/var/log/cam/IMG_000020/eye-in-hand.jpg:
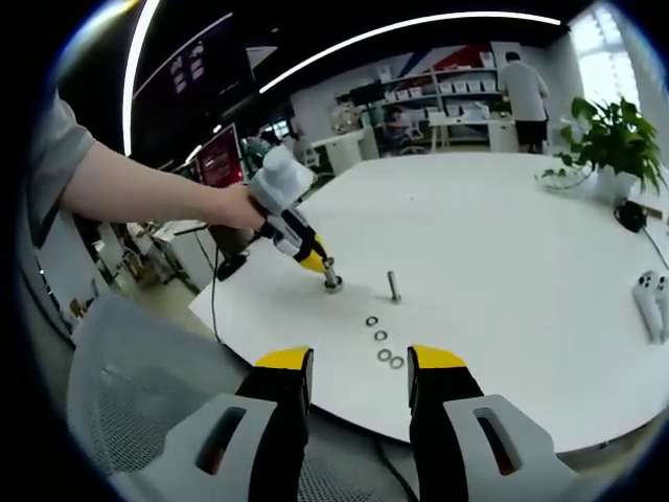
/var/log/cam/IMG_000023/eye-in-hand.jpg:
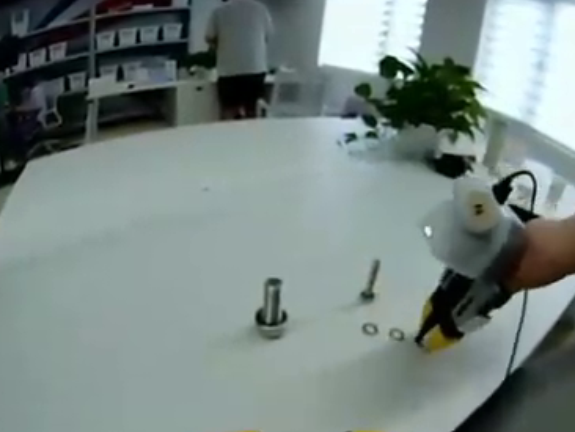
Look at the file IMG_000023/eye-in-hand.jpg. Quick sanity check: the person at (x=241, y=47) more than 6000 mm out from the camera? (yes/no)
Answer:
No
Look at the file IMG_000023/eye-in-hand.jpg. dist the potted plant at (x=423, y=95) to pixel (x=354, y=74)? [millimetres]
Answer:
Around 2968 mm.
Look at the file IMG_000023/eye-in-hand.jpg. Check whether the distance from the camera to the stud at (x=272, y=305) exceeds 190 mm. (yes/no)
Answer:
Yes
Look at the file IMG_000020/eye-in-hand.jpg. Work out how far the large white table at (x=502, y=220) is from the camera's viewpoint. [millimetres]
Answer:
Estimated at 424 mm.
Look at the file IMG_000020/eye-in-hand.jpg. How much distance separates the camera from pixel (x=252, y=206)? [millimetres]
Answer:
I'd say 274 mm.
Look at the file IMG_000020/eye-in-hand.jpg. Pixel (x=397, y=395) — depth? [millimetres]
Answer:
About 217 mm.
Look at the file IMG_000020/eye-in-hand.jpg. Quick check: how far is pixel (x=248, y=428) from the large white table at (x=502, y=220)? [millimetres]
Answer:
Somewhere around 551 mm.
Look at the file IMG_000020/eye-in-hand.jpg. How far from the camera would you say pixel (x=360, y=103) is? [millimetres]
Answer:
The camera is 3339 mm from pixel (x=360, y=103).
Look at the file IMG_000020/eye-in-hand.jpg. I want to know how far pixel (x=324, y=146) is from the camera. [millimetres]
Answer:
About 3538 mm.
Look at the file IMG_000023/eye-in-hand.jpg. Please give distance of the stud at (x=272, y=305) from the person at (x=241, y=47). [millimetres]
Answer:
Around 2632 mm, point to point.
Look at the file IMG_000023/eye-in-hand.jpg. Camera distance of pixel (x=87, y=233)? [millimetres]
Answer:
Maybe 498 mm.
